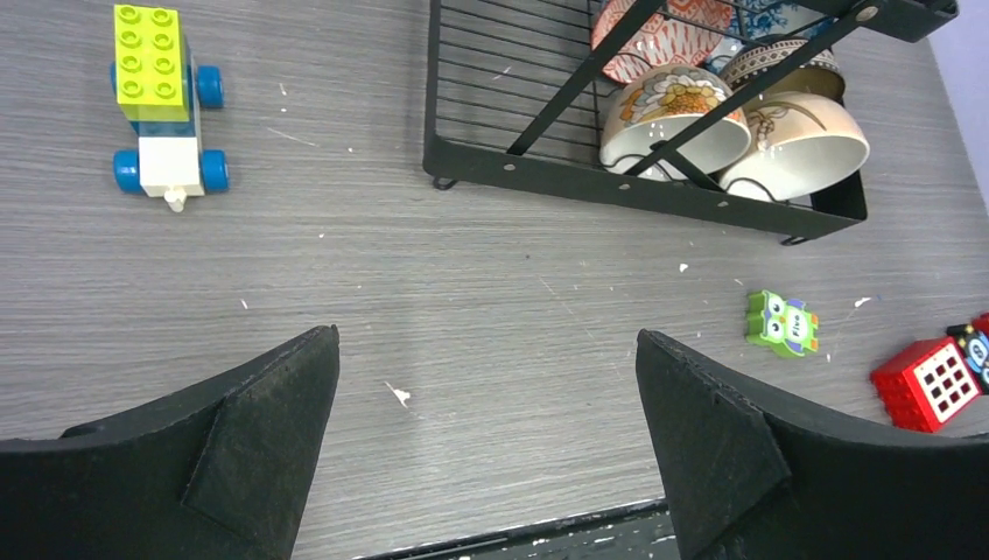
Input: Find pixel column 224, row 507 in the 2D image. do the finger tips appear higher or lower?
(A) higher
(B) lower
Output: (A) higher
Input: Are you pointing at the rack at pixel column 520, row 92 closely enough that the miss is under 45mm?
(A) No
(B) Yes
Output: (A) No
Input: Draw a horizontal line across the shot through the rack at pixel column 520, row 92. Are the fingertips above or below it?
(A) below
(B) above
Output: (A) below
